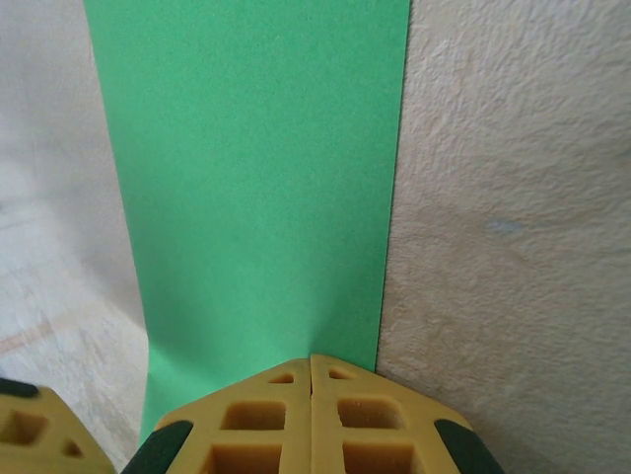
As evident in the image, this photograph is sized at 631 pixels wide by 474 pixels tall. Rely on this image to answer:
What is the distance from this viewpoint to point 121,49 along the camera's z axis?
102 millimetres

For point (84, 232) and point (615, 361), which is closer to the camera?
point (615, 361)

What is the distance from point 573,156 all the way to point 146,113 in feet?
0.32

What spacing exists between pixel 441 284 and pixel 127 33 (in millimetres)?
96

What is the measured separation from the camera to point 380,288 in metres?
0.07

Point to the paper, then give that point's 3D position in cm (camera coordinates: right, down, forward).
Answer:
(256, 178), at (-1.2, -1.2, 8.3)

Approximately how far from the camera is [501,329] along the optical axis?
59 millimetres

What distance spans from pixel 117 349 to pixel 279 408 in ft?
0.45

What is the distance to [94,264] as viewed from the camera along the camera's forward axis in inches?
6.51

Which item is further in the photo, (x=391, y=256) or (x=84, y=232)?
(x=84, y=232)

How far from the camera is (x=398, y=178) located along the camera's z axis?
6.2cm

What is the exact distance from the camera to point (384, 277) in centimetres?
7.0

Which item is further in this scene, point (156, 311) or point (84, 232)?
point (84, 232)

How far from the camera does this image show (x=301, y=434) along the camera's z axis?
0.198ft

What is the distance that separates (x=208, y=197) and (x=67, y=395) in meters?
0.28

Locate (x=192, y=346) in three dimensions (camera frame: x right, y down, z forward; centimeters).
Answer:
(-3.9, 3.6, 12.7)

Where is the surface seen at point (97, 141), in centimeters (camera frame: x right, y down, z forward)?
(-7.2, -3.1, 12.9)

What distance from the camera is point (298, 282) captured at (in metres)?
0.08
